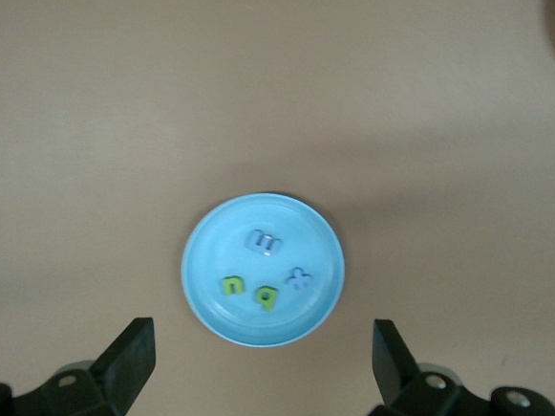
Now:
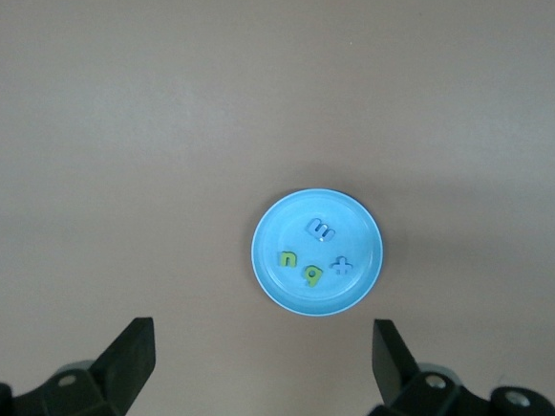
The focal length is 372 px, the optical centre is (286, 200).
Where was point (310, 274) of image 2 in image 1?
[264, 297]
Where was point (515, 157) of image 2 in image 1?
[471, 106]
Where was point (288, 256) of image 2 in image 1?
[233, 282]
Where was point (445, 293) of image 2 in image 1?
[425, 280]
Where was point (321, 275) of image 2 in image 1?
[277, 295]
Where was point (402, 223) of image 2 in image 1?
[359, 212]
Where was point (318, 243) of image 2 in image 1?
[264, 258]
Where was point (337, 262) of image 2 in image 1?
[292, 275]
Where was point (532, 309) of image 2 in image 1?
[524, 275]
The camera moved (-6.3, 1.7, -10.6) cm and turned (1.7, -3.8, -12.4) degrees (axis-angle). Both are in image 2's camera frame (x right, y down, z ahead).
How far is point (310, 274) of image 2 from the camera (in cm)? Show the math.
In image 1: (264, 297)
Lens distortion: small
Corrected for the turn = (264, 297) rotated by (-1.7, 3.8, 12.4) degrees = (267, 304)
Parallax in x = 267 - 310 = -43 px
Pixels from centre = 267 - 286 = -19 px
Depth = (focal length * move right - pixels from centre * move ahead) / parallax = (372 * (-6.3) - (-19) * (-10.6)) / (-43) = (-2343.6 - 201.4) / (-43) = -2545 / (-43) = 59.2 cm
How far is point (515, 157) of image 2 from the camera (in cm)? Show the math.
In image 1: (471, 106)
Lens distortion: small
Corrected for the turn = (471, 106) rotated by (-1.7, 3.8, 12.4) degrees = (517, 160)
Parallax in y = 160 - 157 = 3 px, too small to triangulate
Estimated depth: about 57.1 cm
